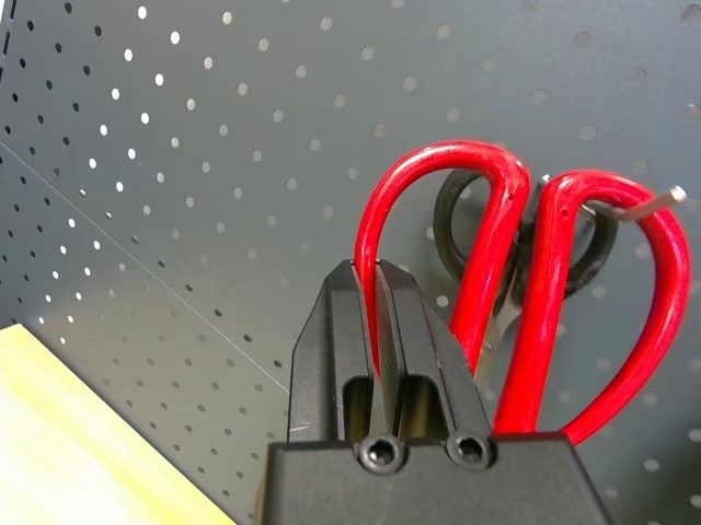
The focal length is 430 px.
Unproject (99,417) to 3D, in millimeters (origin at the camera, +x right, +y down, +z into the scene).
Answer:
(-171, 104, 294)

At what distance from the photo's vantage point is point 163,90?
224 mm

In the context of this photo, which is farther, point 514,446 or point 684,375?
point 684,375

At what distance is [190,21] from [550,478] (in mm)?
235

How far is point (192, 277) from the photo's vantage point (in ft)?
0.816

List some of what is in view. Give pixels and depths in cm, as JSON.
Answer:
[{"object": "metal hook", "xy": [646, 206], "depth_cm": 12.0}]

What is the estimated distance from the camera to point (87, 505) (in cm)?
25.4

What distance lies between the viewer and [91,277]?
0.281 m

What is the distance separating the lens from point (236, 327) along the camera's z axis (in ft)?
0.805

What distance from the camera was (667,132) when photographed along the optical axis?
0.147 m

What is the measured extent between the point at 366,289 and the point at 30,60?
0.264 m

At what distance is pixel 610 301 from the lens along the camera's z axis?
6.71 inches

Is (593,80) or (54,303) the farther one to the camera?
(54,303)

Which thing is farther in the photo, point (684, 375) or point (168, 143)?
point (168, 143)

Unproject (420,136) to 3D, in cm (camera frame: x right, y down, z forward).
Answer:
(3.0, -5.5, 18.1)

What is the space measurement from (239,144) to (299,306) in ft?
0.288

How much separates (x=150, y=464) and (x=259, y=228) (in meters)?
0.187

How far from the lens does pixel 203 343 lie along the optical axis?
0.259m
